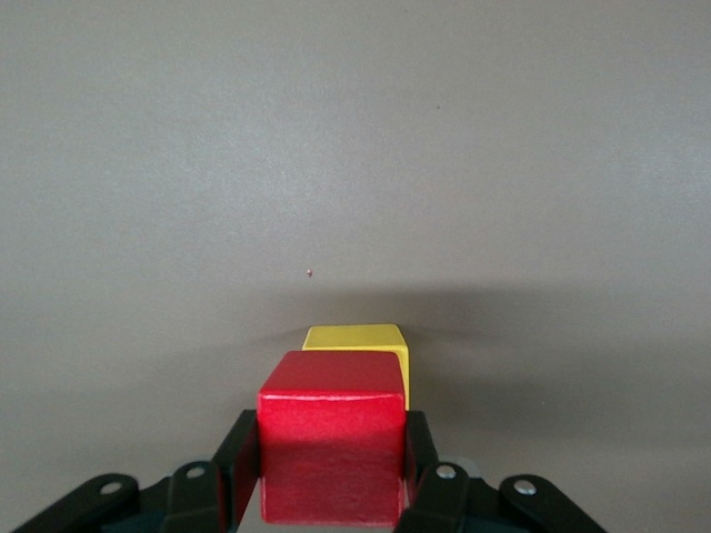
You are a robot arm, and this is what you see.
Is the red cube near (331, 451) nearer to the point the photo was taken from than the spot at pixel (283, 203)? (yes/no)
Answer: Yes
